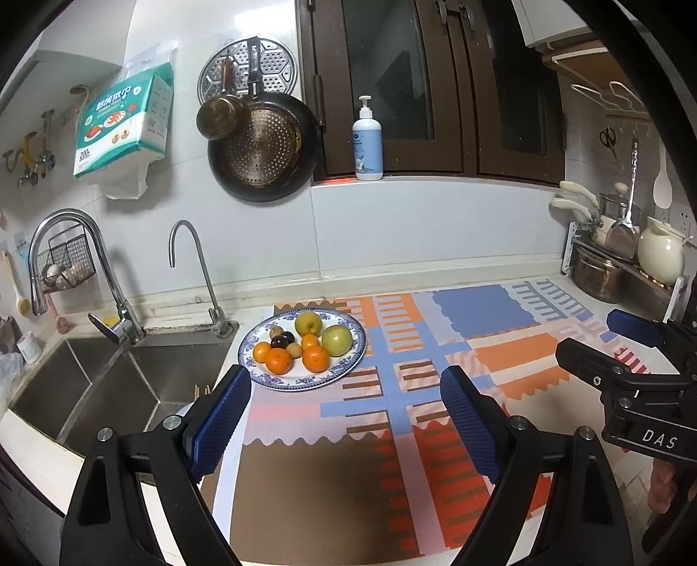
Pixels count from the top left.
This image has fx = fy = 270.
pixel (267,453) z-depth ... 27.1 centimetres
nearer item, pixel (456,410) vs pixel (400,311) ... Pixel (456,410)
depth at pixel (354,401) ... 33.8 centimetres
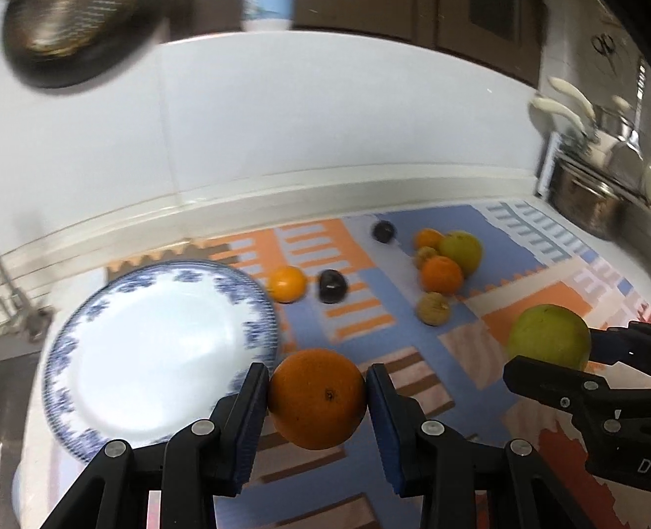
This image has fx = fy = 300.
pixel (315,438) z-depth ... 9.7 centimetres
nearer item, pixel (471,65) vs pixel (547,228) ... Pixel (471,65)
depth at pixel (473,241) ... 28.5 centimetres
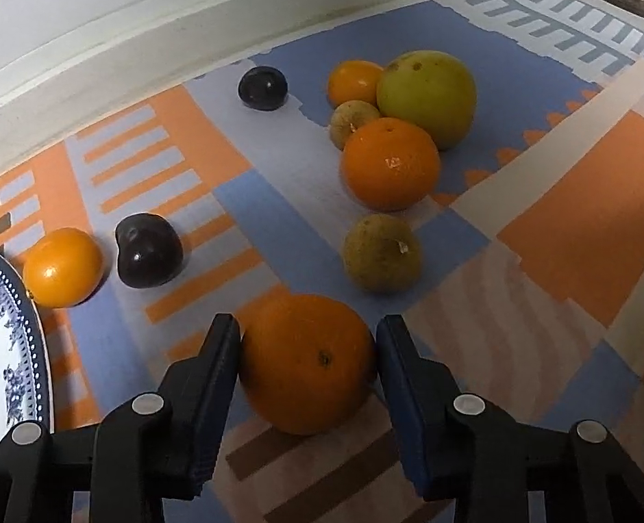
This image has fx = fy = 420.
pixel (280,14) z-depth ... 28.3 centimetres
nearer item, pixel (138,9) vs pixel (52,426) ... Pixel (52,426)
depth at pixel (592,16) ... 31.2 centimetres
